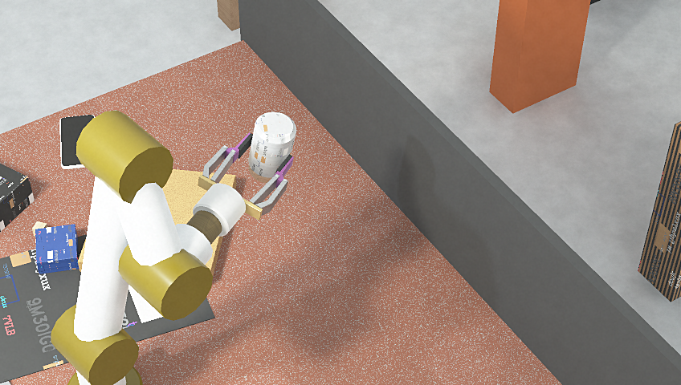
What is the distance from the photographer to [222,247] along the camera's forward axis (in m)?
2.36

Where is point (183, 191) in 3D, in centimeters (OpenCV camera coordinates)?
(-29.0, -0.2, 242.0)

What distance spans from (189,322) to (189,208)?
245 millimetres

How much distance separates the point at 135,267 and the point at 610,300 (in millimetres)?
695

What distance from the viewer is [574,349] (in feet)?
6.80

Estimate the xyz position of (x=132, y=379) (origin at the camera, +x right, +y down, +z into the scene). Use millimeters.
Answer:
(-336, 303, 2114)

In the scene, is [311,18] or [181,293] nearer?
[181,293]

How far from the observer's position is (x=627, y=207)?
3702 millimetres

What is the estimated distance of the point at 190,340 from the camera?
7.267 ft

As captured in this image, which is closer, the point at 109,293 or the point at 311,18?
the point at 109,293

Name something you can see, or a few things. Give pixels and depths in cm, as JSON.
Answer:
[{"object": "box", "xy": [57, 249], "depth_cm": 231.5}]

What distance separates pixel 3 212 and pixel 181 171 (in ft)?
1.09

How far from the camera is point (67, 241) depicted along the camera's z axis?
232.8cm

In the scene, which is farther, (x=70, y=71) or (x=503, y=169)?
(x=70, y=71)

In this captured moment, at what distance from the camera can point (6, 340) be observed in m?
2.21

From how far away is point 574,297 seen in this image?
2009 millimetres

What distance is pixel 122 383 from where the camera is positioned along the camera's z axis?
2077 millimetres

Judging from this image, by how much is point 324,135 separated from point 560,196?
1339mm
